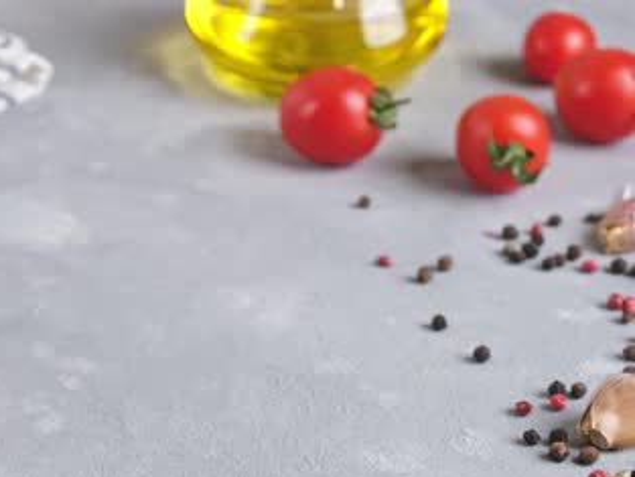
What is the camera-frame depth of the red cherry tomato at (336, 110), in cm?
93.2
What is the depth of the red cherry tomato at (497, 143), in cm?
91.8
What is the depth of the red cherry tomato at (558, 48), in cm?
98.1
